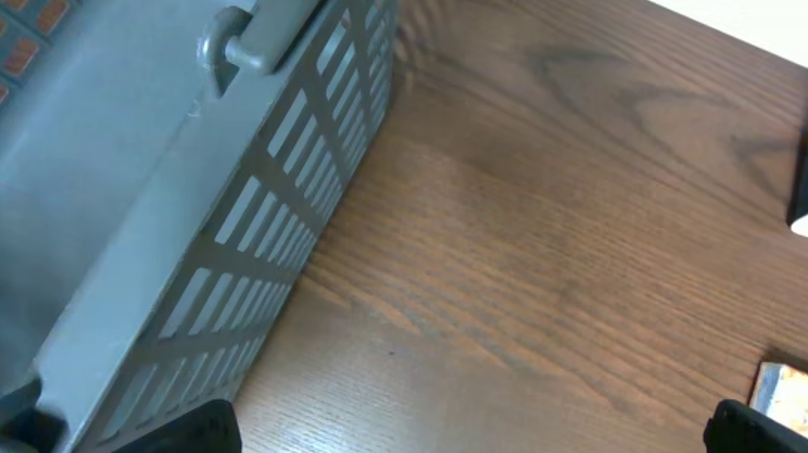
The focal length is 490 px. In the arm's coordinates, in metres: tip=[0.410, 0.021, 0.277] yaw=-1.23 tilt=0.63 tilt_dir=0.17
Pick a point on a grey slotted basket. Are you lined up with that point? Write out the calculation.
Grey slotted basket: pixel (182, 364)
Spot straight below the gripper: (423, 362)
Gap right in the image ≈ -0.100 m
Gap up in the image ≈ 0.007 m
Image right, in the arm's axes = (cos(yaw), sin(yaw)) = (cos(-1.23), sin(-1.23)) = (0.334, -0.942)
Image up, in the arm's axes = (-sin(yaw), cos(yaw)) = (0.942, 0.334)
Move = gap right · image right + gap up · image up = -0.100 · (0.334, -0.942) + 0.007 · (0.942, 0.334) = (-0.027, 0.097) m
New position = tip + move = (0.410, 0.021) + (-0.027, 0.097) = (0.383, 0.118) m
Distance to move = √((-0.027)² + 0.097²) = 0.101 m
Lined up (within 0.02 m)? 0.101 ≥ 0.02, so no
